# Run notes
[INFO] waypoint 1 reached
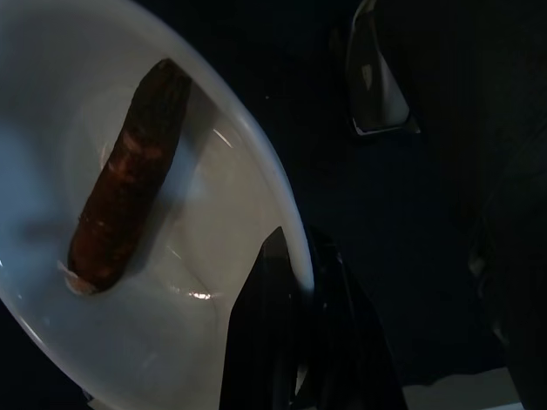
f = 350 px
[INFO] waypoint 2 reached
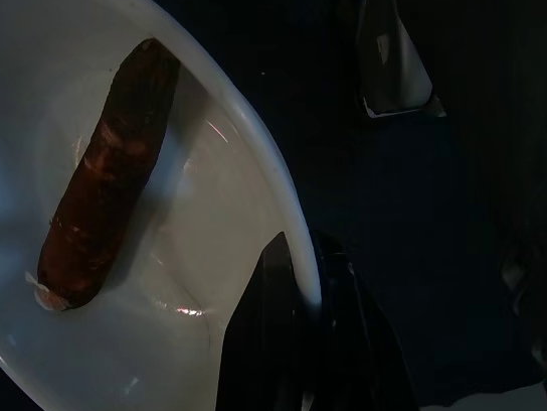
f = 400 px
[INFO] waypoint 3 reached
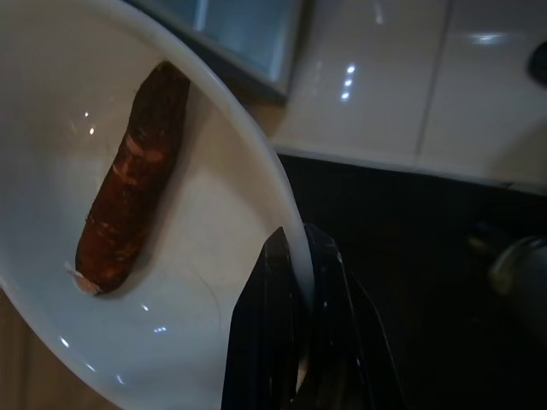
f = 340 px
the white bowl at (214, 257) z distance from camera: 13.5 centimetres.
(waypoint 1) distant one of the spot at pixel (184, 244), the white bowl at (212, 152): The spot at pixel (184, 244).
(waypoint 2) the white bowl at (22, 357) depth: 14.9 centimetres.
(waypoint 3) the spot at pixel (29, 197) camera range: 14.8 centimetres.
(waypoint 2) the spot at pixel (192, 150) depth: 12.1 centimetres.
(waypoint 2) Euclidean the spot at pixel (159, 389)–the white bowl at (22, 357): 5.4 centimetres.
